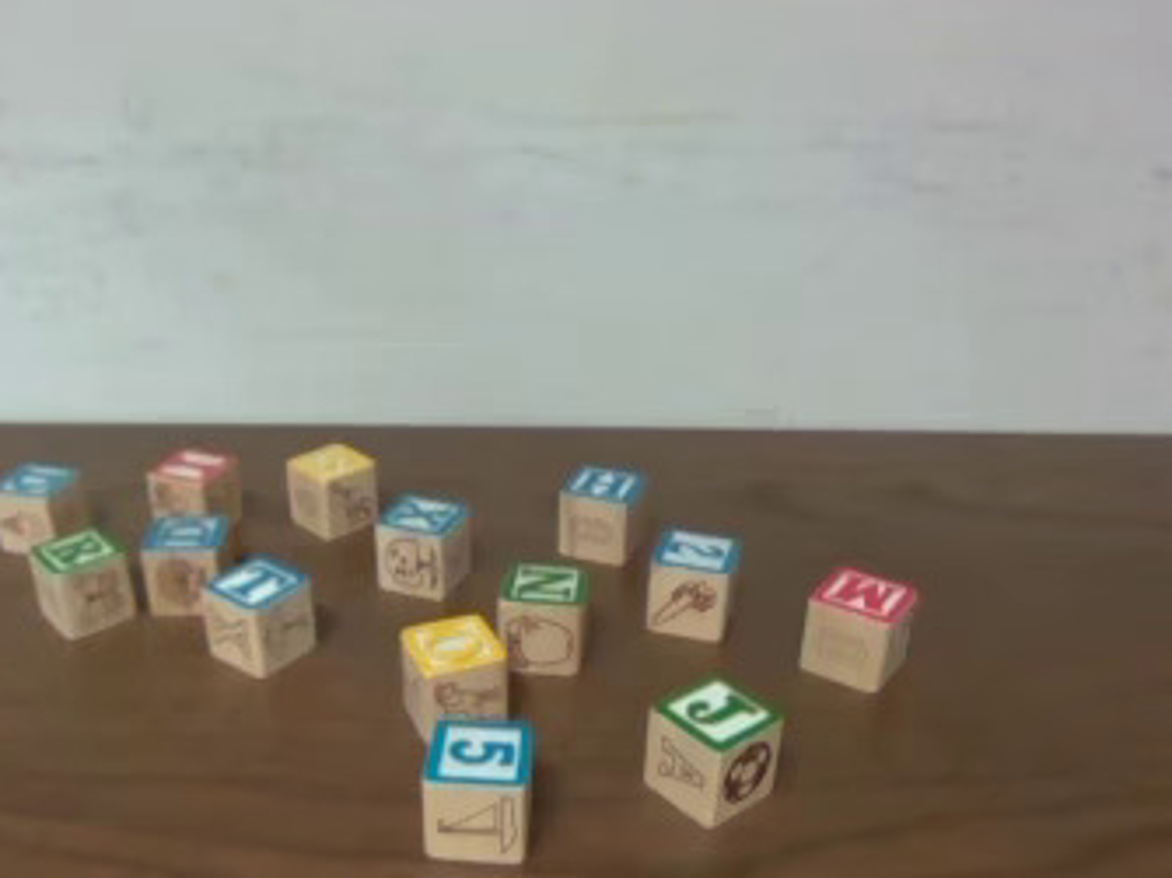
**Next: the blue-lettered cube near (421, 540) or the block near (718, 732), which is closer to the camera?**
block

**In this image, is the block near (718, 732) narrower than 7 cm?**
Yes

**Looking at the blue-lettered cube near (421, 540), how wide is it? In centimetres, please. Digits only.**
3.8

